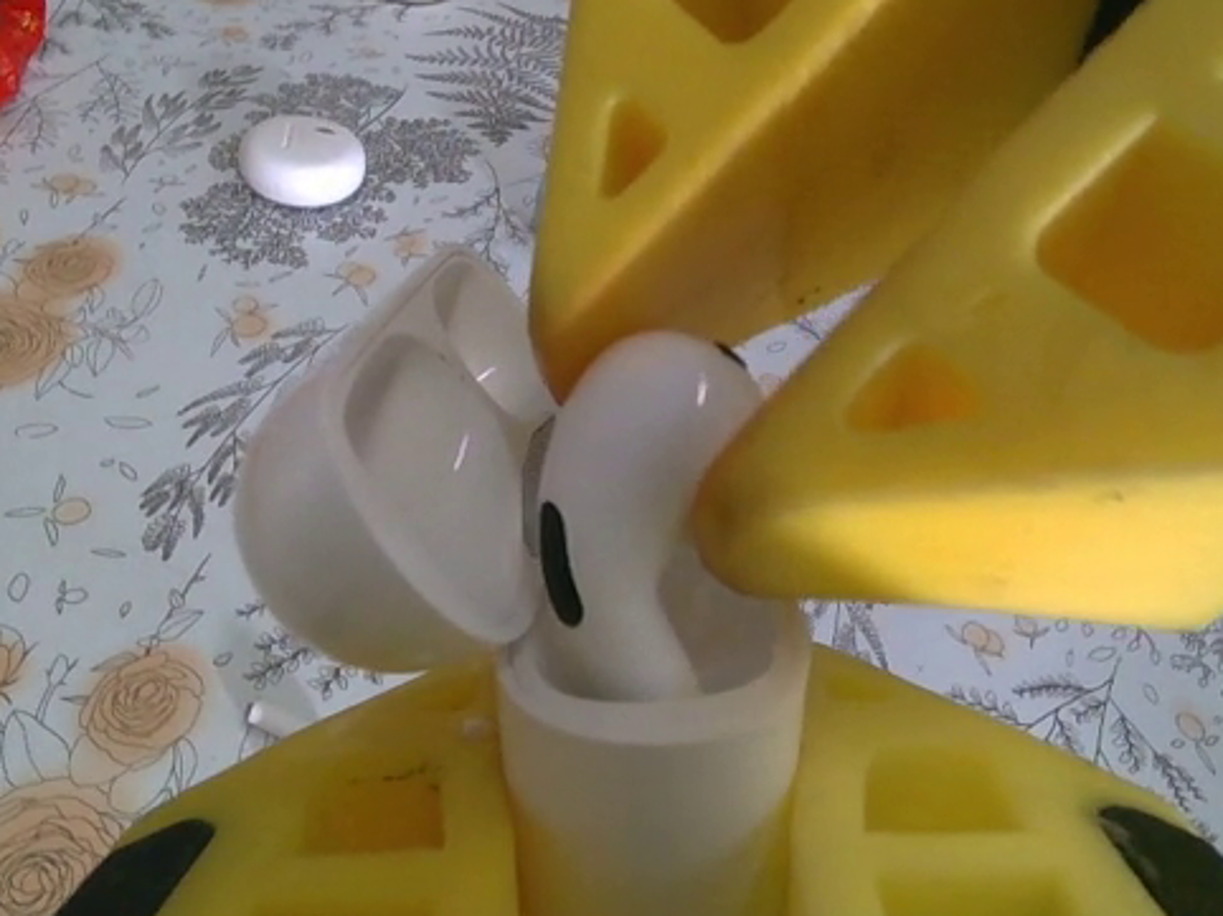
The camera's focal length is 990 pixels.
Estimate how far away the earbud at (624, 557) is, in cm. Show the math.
Actual size ≈ 2.3 cm
Endpoints: (596, 695), (672, 333)
Apparent size = √((672 − 596)² + (695 − 333)²) = 370 px
Distance = focal length × actual size ÷ apparent size = 990 × 2.3 ÷ 370 = 6.2 cm
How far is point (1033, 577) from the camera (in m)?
0.058
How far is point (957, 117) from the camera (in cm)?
8.0
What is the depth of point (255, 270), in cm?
36.4
